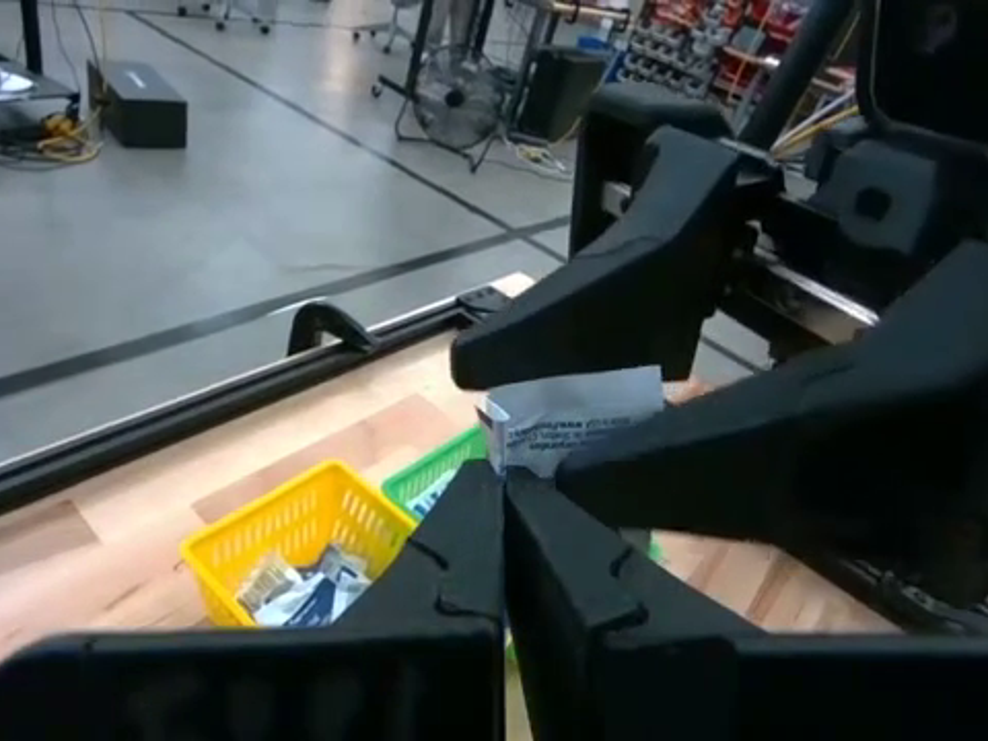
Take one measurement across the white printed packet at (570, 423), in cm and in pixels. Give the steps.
Real span ≈ 3.0 cm
Edge pixels: (489, 437), (664, 408)
Apparent span = √((664 - 489)² + (437 - 408)²) = 177 px
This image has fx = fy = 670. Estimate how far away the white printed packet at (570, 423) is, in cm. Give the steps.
Depth = focal length × real span / apparent span = 670 × 3.0 / 177 = 11.4 cm
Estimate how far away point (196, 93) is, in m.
3.564
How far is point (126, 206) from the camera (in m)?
2.496
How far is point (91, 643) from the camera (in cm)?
3.6
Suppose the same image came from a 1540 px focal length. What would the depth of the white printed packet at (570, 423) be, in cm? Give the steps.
Depth = focal length × real span / apparent span = 1540 × 3.0 / 177 = 26.1 cm
